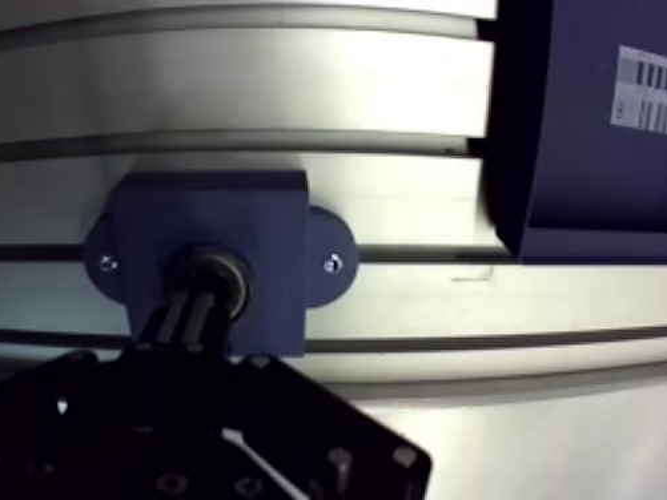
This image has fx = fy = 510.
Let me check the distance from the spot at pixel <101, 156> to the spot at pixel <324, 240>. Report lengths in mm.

99mm.

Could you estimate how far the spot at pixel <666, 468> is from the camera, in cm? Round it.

31cm.

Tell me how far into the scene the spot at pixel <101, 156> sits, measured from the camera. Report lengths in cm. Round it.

19cm.

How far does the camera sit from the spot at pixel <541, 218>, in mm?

215mm.

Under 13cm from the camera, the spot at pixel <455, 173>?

No.

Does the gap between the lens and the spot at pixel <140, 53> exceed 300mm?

No.

